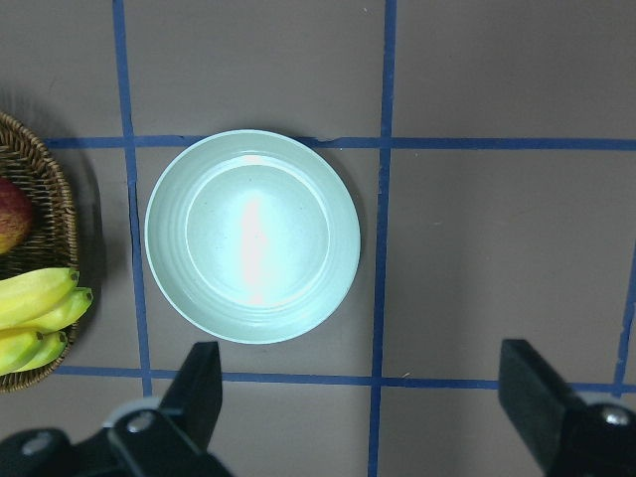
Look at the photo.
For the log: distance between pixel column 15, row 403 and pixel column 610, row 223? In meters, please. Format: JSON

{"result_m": 0.626}

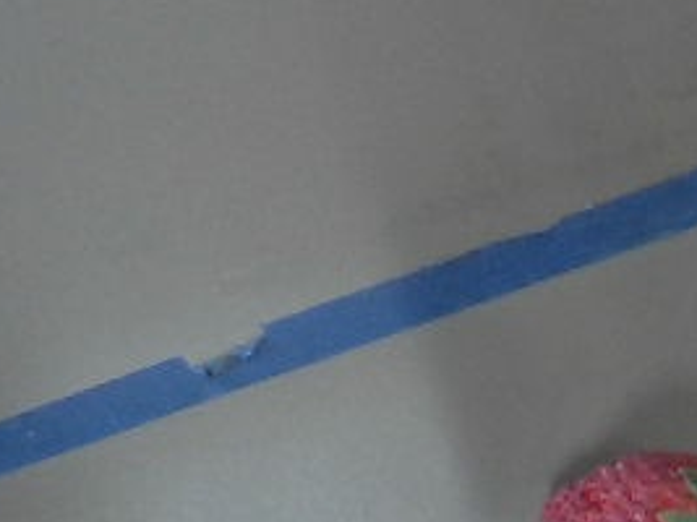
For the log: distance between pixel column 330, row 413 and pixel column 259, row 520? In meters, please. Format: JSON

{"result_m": 0.025}

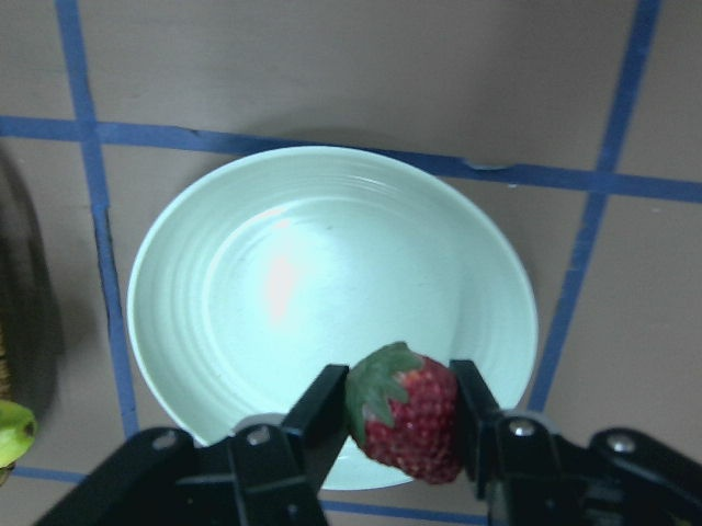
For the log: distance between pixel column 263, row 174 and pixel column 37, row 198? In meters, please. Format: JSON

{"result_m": 0.120}

